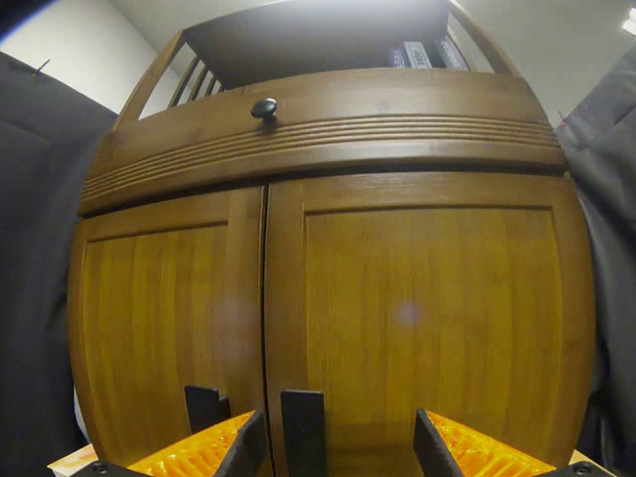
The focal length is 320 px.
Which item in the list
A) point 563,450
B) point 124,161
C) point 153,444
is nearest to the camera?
point 563,450

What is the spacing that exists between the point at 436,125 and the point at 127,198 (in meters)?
0.332

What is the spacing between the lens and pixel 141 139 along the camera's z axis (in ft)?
1.108

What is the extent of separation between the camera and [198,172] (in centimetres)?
29.0

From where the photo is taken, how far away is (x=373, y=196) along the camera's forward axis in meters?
0.244

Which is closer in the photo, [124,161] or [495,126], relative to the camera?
[495,126]

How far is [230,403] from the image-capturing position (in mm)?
224

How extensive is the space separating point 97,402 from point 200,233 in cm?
27.7

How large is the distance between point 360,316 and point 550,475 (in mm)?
181

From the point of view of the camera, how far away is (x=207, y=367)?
0.238 meters

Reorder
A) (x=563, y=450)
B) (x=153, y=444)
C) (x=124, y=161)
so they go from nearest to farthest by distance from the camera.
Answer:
(x=563, y=450)
(x=153, y=444)
(x=124, y=161)

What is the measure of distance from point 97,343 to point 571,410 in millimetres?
490

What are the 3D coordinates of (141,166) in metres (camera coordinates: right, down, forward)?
(-0.210, -0.106, 0.317)

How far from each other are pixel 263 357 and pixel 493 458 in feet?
0.642

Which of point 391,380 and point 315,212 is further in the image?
point 315,212

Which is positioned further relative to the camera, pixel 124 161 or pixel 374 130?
pixel 124 161

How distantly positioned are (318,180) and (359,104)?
0.345ft

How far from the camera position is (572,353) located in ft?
0.549

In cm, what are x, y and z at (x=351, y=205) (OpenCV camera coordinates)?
(2.6, -3.0, 24.6)

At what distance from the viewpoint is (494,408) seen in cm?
17.5

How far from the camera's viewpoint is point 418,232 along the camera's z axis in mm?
227

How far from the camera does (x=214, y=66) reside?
26.42 inches

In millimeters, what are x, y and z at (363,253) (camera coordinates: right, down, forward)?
(35, 13, 233)
